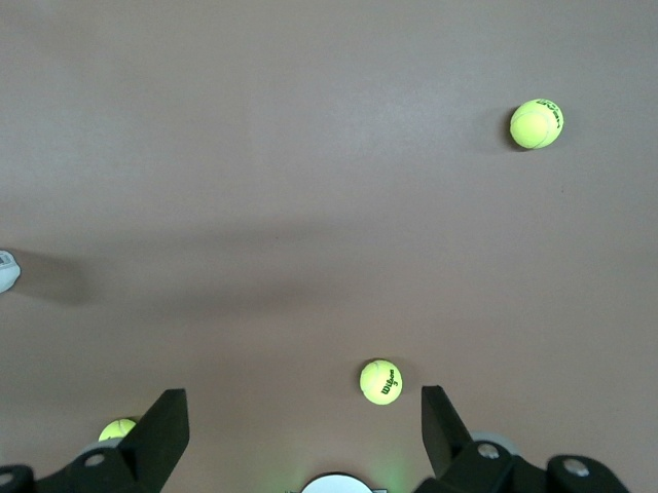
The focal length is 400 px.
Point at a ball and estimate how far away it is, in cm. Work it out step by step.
Position in the image: (538, 120)
Edges: (519, 107), (554, 141)
Span in pixels = √((554 − 519)² + (141 − 107)²) = 49 px
Physical span ≈ 6.6 cm
Distance = focal length × physical span ÷ span in pixels = 400 × 6.6 ÷ 49 = 53.9 cm
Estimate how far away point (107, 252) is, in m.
0.644
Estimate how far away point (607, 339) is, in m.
0.654
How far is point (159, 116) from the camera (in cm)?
59.6
